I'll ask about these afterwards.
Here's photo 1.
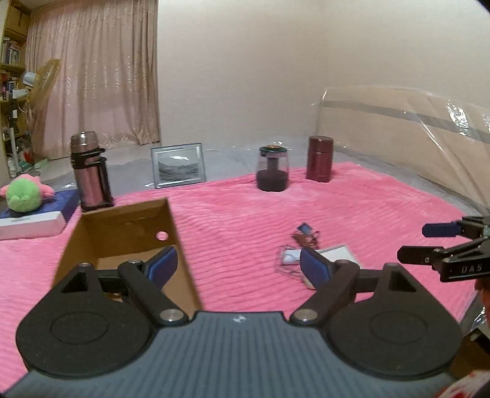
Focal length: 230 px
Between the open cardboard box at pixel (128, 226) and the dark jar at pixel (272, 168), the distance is 53 cm.
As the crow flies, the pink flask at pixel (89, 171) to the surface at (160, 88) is 86 cm.
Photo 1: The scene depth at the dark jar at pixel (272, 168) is 82 cm.
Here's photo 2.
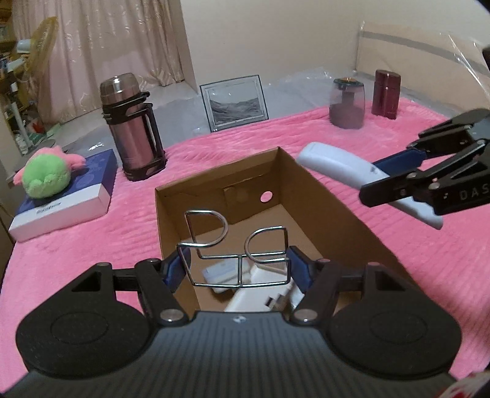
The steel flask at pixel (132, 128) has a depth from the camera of 51 cm.
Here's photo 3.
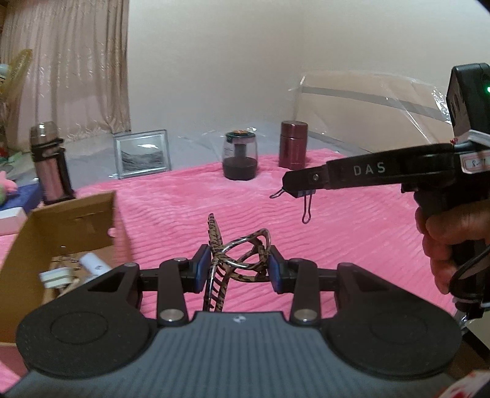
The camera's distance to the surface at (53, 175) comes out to 55 cm.
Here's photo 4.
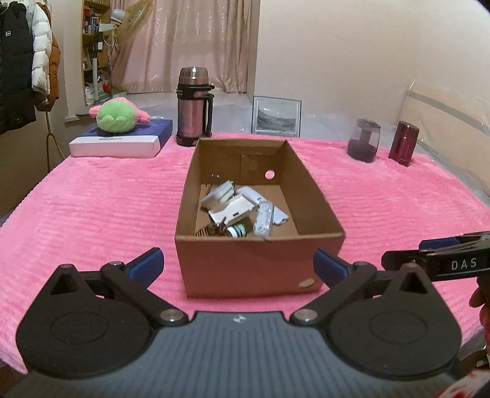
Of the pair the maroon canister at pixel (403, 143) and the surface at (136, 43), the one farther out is the surface at (136, 43).
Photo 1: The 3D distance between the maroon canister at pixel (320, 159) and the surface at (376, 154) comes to 65 cm.
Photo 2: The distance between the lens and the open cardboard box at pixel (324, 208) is 29 cm.
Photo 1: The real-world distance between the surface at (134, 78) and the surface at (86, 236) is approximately 185 cm.
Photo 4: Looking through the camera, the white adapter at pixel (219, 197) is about 46 cm away.
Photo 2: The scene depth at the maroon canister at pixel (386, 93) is 67 cm.
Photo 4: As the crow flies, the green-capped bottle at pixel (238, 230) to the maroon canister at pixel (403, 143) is 85 cm.
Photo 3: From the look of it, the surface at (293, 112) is 171 cm from the camera.
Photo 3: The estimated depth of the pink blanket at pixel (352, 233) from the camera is 50 cm.
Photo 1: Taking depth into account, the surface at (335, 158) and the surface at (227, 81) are 86 cm apart.
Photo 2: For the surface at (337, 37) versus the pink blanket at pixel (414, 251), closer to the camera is the pink blanket at pixel (414, 251).
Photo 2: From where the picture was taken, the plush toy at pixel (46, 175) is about 43 cm away.
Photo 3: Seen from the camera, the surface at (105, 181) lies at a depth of 73 cm.
